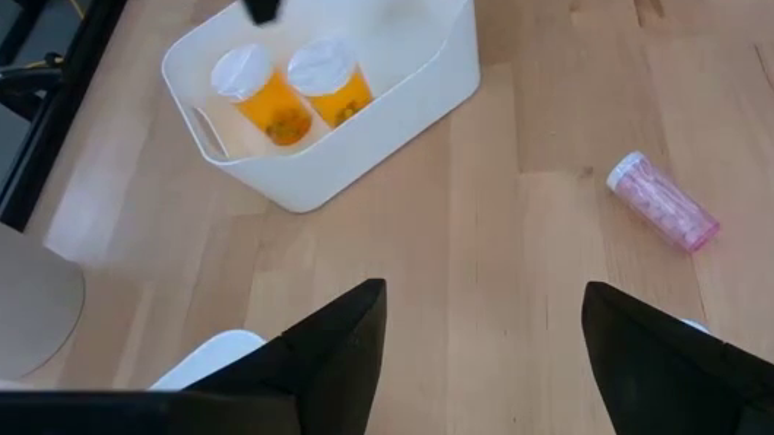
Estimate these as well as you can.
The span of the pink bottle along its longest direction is 63 mm.
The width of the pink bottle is 23 mm.
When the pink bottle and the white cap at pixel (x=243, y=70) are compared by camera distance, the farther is the white cap.
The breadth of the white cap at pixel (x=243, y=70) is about 45 mm.
